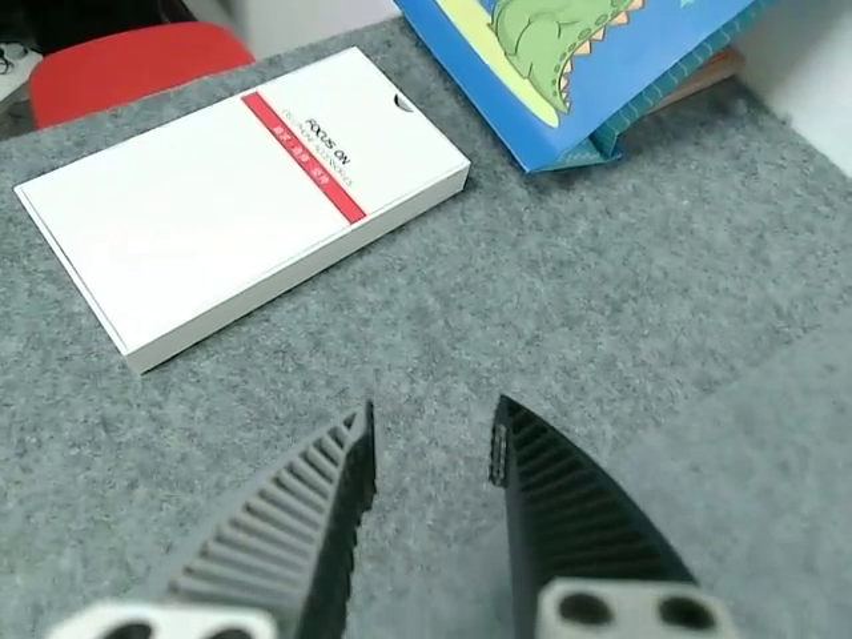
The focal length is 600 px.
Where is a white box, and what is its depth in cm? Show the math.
Position in the image: (240, 201)
Opposite edges: (74, 282), (404, 93)
Span in the image = √((404 − 74)² + (282 − 93)²) = 380 px
Physical span ≈ 17.9 cm
Distance = focal length × physical span / span in the image = 600 × 17.9 / 380 = 28.3 cm
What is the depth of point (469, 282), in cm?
29.1
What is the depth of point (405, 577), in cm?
22.8
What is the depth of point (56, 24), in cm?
108.7
